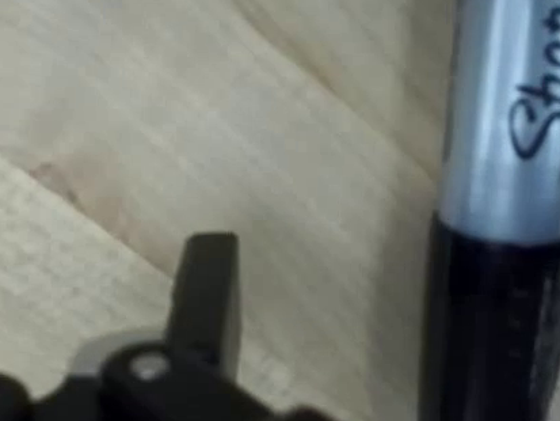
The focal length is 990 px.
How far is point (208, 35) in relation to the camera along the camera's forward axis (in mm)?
159

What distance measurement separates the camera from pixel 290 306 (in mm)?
174

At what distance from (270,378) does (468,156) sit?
0.056 m

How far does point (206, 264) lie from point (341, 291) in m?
0.038

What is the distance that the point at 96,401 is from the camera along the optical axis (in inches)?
4.53

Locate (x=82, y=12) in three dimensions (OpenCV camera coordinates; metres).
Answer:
(-0.031, -0.031, 0.157)

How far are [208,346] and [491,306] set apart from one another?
0.164 ft

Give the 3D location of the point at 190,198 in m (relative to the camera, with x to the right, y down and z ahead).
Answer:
(-0.015, -0.002, 0.167)

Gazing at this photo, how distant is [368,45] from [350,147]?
1.7 centimetres

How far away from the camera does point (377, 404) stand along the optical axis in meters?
0.181

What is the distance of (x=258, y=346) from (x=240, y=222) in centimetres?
2.3

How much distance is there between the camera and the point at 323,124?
16.4 cm

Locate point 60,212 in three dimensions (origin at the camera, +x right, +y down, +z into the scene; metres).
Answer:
(-0.036, 0.000, 0.167)

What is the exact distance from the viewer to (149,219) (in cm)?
16.8

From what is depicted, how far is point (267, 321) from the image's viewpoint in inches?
6.88

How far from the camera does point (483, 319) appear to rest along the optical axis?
155mm

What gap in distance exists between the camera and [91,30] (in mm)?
158
